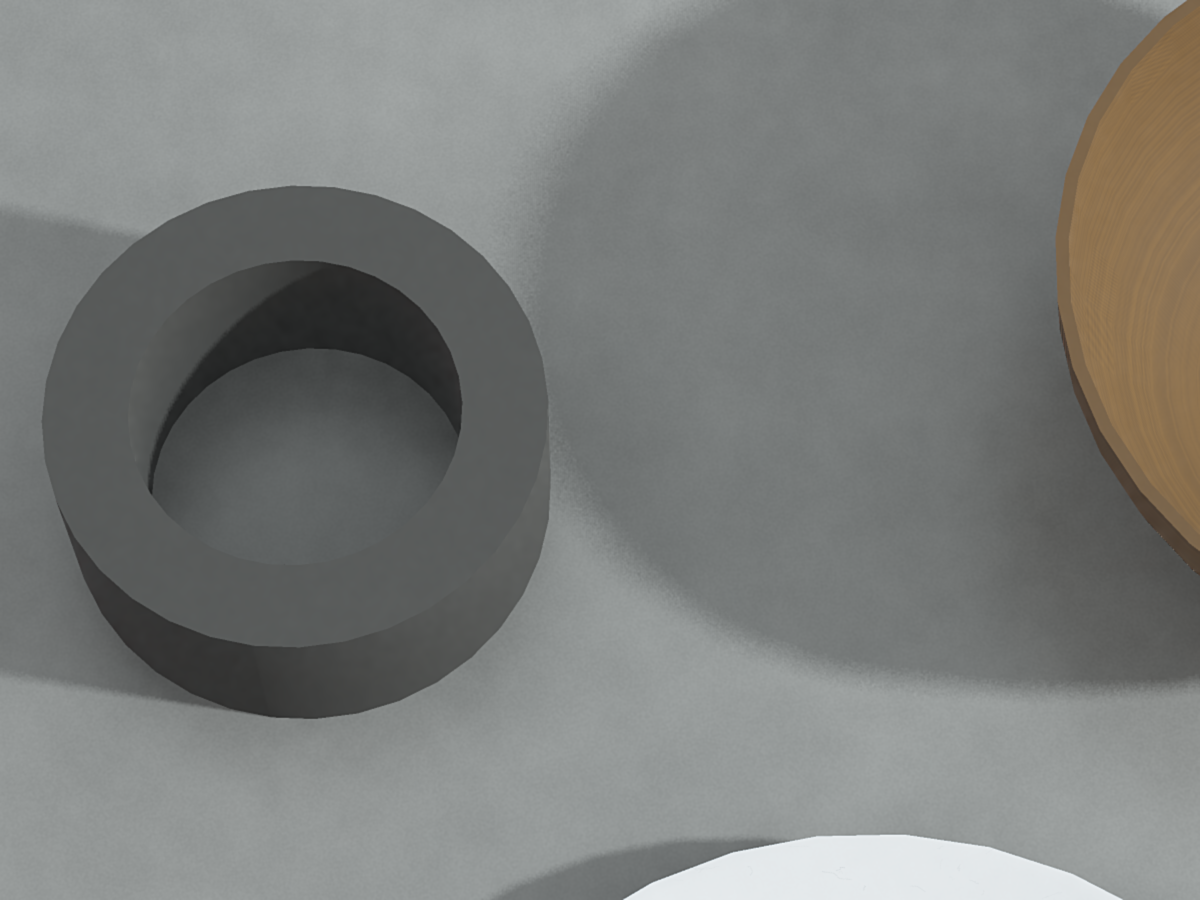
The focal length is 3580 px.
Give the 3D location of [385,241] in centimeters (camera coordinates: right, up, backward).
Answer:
(-5.0, 4.8, -83.1)

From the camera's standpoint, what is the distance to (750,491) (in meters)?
0.858

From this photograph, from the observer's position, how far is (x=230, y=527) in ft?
2.802

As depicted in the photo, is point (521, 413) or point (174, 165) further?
point (174, 165)

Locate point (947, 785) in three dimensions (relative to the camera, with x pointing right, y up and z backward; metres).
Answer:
(0.080, -0.078, -0.828)

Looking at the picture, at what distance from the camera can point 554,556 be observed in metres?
0.851

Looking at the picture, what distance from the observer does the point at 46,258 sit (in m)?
0.882

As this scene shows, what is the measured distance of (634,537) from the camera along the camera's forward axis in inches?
33.58

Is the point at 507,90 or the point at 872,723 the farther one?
the point at 507,90

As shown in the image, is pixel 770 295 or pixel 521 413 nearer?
pixel 521 413

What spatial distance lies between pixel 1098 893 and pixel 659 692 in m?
0.113

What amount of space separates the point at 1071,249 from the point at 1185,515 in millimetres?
68

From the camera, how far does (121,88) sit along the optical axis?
35.49 inches

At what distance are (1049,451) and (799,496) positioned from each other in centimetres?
6.2

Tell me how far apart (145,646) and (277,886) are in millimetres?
63

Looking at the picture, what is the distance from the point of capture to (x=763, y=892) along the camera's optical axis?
0.802 meters

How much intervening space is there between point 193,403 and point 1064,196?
21.6 centimetres

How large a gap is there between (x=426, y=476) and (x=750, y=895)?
0.437 feet

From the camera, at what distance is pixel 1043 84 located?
0.902m

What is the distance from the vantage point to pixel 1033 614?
84.5 cm

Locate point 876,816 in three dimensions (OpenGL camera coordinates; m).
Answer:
(0.064, -0.084, -0.825)
